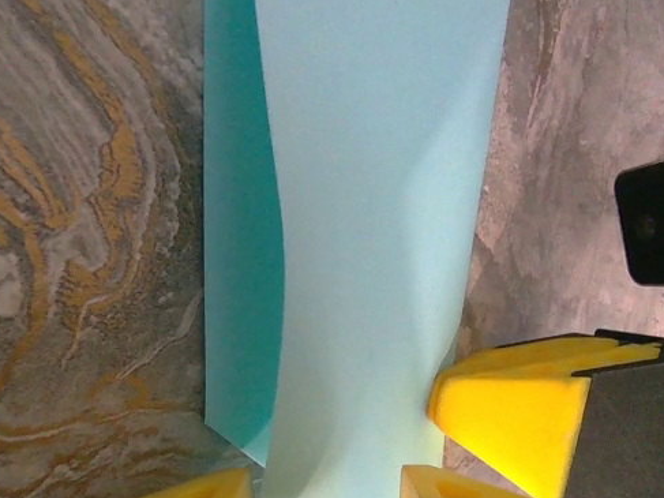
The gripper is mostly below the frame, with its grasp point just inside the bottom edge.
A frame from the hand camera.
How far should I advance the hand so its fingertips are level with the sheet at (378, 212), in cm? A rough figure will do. Approximately 5 centimeters
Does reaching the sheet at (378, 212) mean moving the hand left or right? Right
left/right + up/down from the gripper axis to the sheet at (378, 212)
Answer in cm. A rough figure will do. 1 centimeter to the right; 4 centimeters up
